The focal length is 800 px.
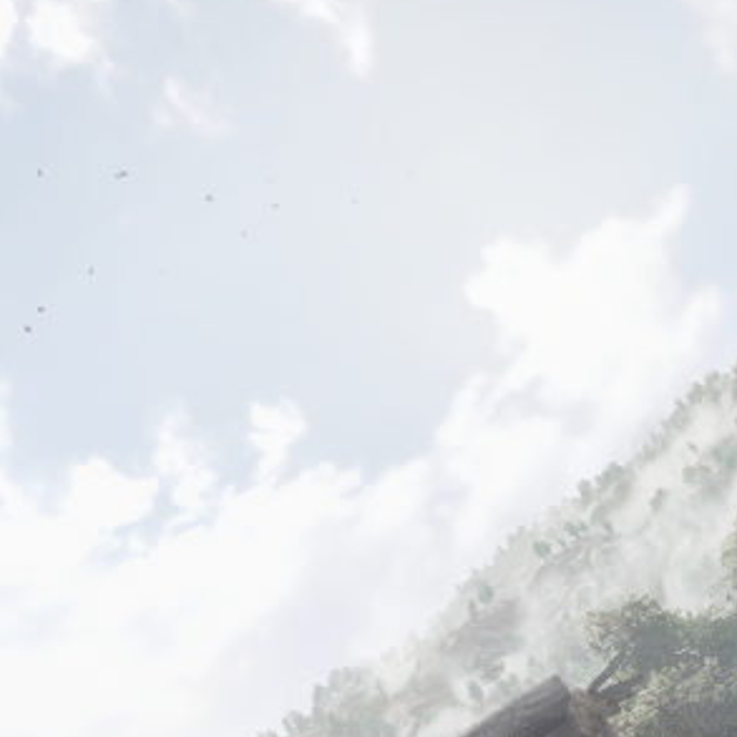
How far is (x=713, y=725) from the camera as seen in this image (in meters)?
18.6

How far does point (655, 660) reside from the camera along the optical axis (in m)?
23.1

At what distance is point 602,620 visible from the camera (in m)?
23.9

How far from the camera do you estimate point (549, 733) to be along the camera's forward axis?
9.38m
